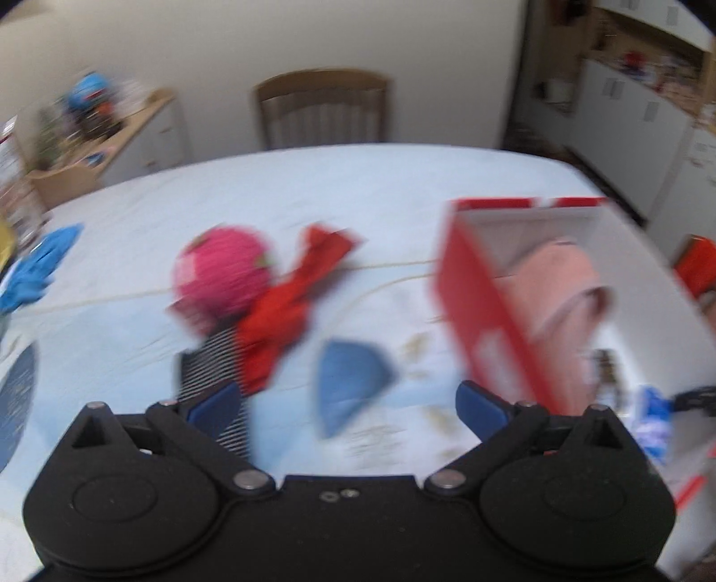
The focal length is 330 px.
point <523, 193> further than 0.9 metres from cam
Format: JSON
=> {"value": false}
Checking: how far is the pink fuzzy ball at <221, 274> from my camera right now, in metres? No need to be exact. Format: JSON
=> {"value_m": 0.24}
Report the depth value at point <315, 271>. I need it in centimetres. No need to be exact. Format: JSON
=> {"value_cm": 29}
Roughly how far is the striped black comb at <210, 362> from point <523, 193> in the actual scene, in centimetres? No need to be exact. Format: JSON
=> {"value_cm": 47}
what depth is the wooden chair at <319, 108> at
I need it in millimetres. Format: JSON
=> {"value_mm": 960}
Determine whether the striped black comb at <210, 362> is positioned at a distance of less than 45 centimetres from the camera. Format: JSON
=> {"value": true}
